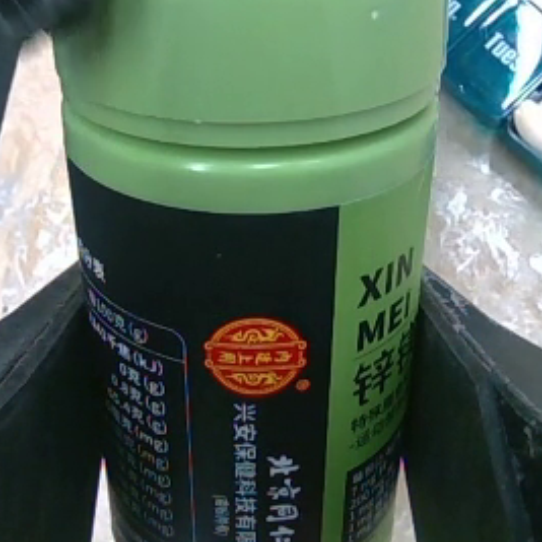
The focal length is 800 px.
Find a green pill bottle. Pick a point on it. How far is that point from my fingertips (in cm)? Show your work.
Where the fingertips would meet: at (254, 275), depth ~ 14.9 cm
Green pill bottle: at (252, 63), depth ~ 8.0 cm
Forward = object depth - fingertip depth = 8.0 - 14.9 = -6.9 cm
Right of the fingertips ~ 0.1 cm
Down from the fingertips ~ -2.9 cm
Straight-line distance = sqrt(forward**2 + right**2 + down**2) = sqrt((-6.9)**2 + 0.1**2 + (-2.9)**2) = 7.5 cm
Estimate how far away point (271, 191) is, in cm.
8.7
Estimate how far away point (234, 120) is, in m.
0.083
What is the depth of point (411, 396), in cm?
12.3
